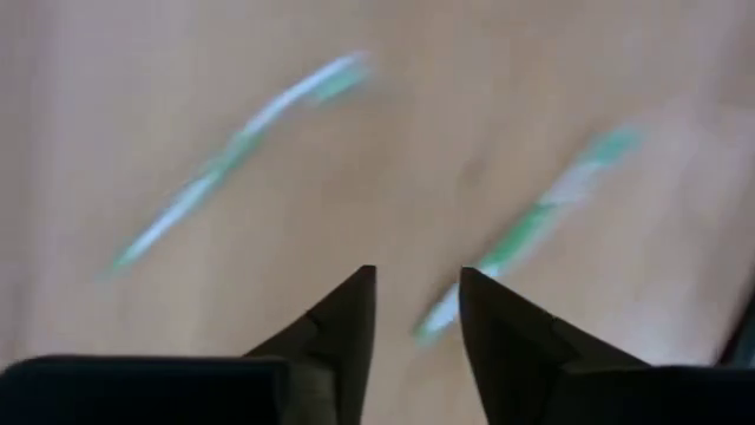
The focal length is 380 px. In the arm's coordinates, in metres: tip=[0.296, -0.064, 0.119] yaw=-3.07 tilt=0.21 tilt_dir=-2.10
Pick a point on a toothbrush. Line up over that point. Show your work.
Toothbrush: at (611, 143)
Where the gripper would land: (373, 211)
Error right in the picture ≈ 0.149 m
Error up in the picture ≈ 0.040 m
Picture right, in the arm's axes = (cos(yaw), sin(yaw)) = (cos(-3.07), sin(-3.07)) = (-0.997, -0.072)
Picture up, in the arm's axes = (-sin(yaw), cos(yaw)) = (0.072, -0.997)
Move = error right × picture right + error up × picture up = 0.149 × (-0.997, -0.072) + 0.040 × (0.072, -0.997) = (-0.146, -0.051) m
Goal = tip + move = (0.296, -0.064) + (-0.146, -0.051) = (0.150, -0.115) m
Distance to move = √((-0.146)² + (-0.051)²) = 0.155 m
Lined up before moving (within 0.02 m)? 0.155 ≥ 0.02, so no
